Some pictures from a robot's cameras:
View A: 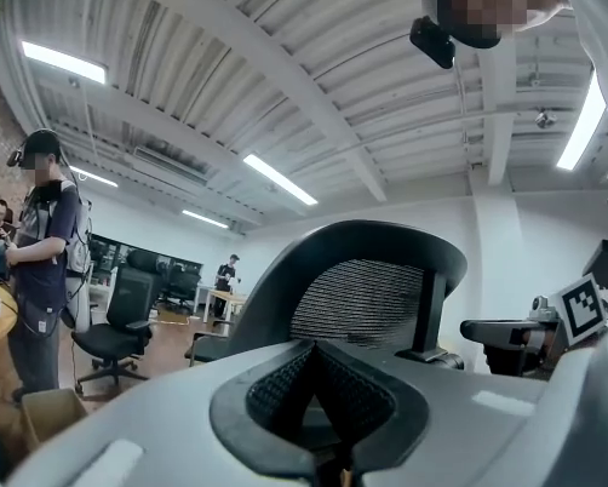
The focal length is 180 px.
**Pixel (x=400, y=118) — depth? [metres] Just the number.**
1.59

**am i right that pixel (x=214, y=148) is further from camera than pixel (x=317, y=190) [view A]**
Nope

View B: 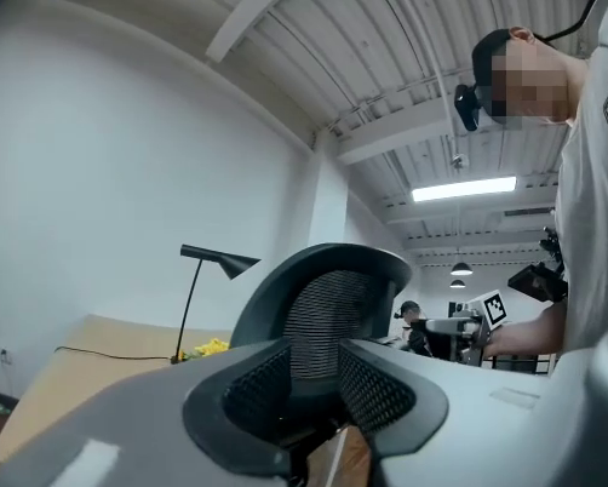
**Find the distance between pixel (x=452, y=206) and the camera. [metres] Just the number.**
2.48

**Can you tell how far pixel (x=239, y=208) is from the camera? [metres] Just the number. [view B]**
1.33

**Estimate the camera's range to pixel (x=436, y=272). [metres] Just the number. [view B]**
4.31

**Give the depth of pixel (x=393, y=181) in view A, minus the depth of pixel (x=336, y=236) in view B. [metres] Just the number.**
0.82

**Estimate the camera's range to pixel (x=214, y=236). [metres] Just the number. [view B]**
1.18

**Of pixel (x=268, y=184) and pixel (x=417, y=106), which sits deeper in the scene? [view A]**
pixel (x=268, y=184)

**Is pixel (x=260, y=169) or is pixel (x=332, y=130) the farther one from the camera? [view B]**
pixel (x=332, y=130)

